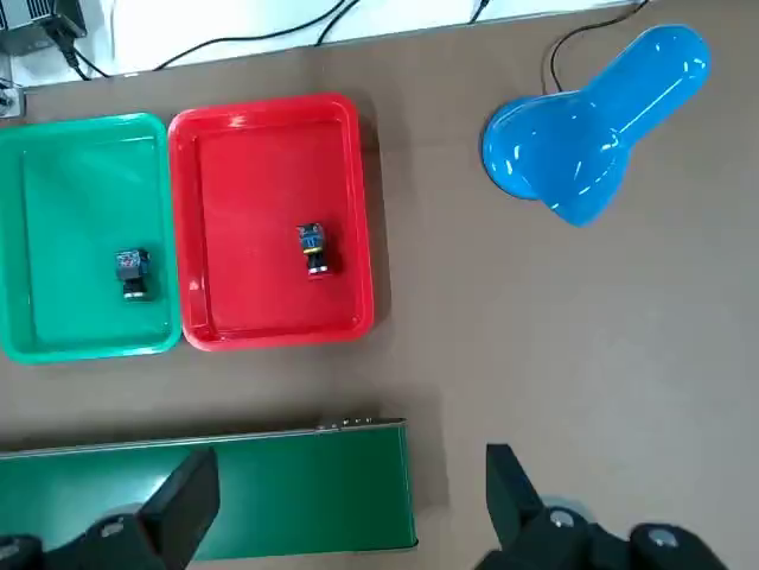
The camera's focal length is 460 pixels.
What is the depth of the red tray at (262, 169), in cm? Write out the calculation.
Actual span ≈ 32.9 cm
Edges: (261, 102), (280, 345)
Apparent span = sqrt((280 - 261)^2 + (345 - 102)^2) = 244 px
Distance from the camera = focal length * actual span / apparent span = 460 * 32.9 / 244 = 62.0 cm
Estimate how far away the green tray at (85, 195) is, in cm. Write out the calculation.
Actual span ≈ 33.2 cm
Edges: (74, 121), (93, 358)
Apparent span = sqrt((93 - 74)^2 + (358 - 121)^2) = 238 px
Distance from the camera = focal length * actual span / apparent span = 460 * 33.2 / 238 = 64.2 cm
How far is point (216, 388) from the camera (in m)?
0.651
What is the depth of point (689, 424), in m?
0.614
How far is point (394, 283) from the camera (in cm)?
63.9
